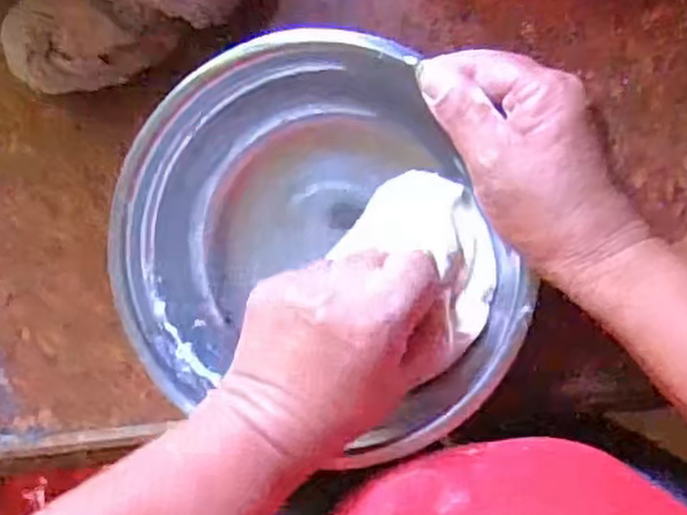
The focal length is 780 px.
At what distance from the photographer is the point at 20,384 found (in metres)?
0.463

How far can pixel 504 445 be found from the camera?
37.0 centimetres

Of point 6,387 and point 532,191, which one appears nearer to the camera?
point 532,191

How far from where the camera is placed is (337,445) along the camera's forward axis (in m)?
0.364

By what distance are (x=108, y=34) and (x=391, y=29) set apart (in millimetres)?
149

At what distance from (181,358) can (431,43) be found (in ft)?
0.699

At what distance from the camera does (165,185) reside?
1.296 feet

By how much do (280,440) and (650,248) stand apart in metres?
0.173

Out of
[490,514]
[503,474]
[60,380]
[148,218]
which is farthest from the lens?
[60,380]

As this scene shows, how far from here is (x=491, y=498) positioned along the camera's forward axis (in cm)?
32.3

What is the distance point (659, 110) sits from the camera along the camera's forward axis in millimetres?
400

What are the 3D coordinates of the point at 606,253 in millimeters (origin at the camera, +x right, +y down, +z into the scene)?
(108, -2, 318)

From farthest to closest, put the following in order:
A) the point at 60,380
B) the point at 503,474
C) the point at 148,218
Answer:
the point at 60,380, the point at 148,218, the point at 503,474

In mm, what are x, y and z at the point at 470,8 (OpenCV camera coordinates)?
(68, -133, 412)

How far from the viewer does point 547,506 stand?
1.043 ft

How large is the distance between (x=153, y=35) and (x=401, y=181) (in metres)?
0.148

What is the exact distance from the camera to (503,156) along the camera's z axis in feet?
1.048

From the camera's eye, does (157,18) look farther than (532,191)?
Yes

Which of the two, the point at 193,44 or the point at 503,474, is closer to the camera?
the point at 503,474

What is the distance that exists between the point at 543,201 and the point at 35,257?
12.07 inches

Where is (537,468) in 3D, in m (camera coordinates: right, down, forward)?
(0.088, 0.096, 0.352)

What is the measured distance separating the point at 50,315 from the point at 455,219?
253 millimetres

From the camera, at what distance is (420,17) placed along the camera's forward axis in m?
0.417
